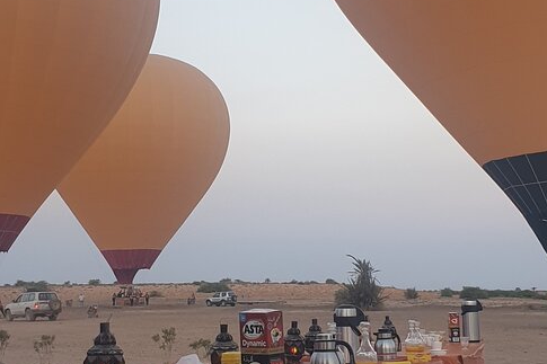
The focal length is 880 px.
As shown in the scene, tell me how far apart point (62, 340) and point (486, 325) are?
41.1 ft

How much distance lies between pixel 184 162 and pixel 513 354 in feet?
74.5

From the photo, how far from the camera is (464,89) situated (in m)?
19.7

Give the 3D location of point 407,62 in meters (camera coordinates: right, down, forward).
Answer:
(3.14, -2.80, 20.60)

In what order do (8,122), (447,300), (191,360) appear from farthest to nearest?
1. (447,300)
2. (8,122)
3. (191,360)

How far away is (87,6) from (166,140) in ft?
46.5

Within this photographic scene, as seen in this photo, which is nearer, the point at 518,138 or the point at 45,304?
the point at 518,138

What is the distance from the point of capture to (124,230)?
37.6 m

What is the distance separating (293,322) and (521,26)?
13692 mm

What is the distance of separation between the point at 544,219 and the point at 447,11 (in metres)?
5.07

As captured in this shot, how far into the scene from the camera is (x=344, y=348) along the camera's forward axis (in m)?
5.43

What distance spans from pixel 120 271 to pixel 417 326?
32.1m

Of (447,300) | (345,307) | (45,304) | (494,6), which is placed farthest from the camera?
(447,300)

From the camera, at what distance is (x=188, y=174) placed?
126 feet

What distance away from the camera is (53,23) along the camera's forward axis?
75.7ft

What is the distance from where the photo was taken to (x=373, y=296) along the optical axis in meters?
35.9

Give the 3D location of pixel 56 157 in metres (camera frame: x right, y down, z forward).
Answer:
(-6.23, -0.71, 25.14)

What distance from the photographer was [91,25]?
24.1m

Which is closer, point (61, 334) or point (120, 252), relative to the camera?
point (61, 334)

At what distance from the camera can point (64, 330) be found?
26.8 metres

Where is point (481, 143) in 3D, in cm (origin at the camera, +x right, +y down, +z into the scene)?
(473, -88, 2017)

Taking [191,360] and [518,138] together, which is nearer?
[191,360]

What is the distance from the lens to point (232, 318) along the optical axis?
31730 millimetres
